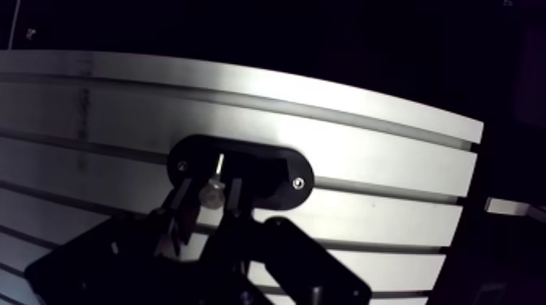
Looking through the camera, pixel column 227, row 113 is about 8.4 in away.
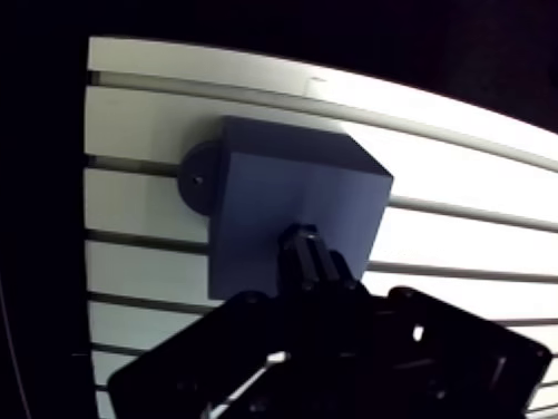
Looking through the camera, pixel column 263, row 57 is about 8.9 in away.
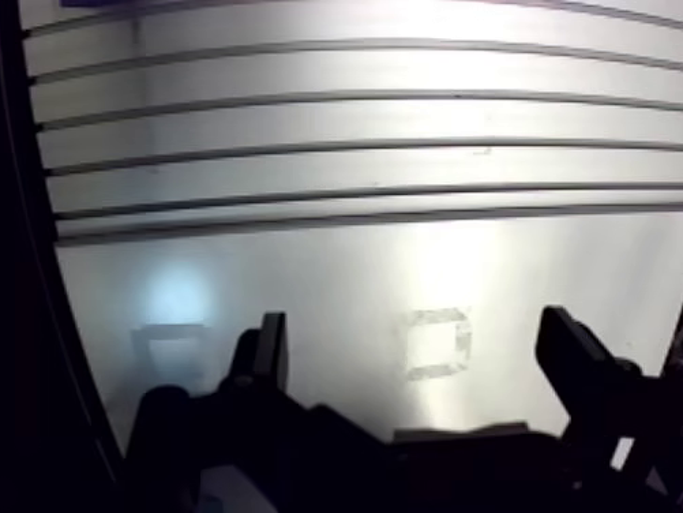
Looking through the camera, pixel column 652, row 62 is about 19.6 in away.
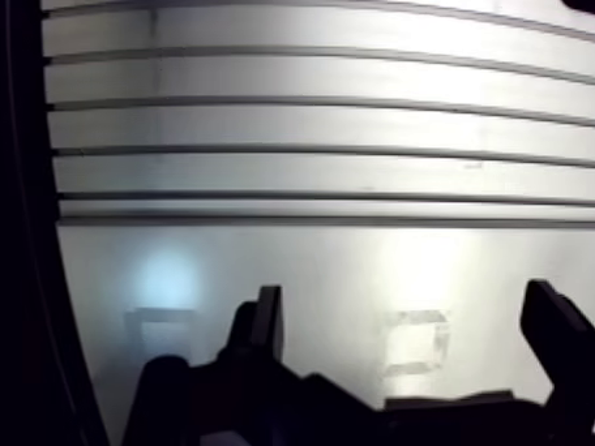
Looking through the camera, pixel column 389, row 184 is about 20.7 in away.
